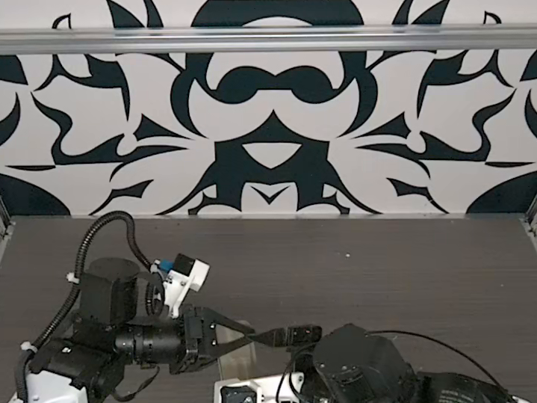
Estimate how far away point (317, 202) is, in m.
1.246
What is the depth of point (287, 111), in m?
1.072
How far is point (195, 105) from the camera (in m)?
1.068
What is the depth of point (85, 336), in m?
0.631
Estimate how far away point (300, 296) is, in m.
1.110
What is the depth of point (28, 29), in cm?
94.8
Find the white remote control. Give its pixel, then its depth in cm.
(242, 363), 71.0 cm
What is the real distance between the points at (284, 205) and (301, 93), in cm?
26.9
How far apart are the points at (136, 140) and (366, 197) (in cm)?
50.4
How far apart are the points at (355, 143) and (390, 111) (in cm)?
9.2
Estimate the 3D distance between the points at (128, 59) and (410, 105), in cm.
52.7
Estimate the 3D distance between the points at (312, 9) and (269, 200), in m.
0.417
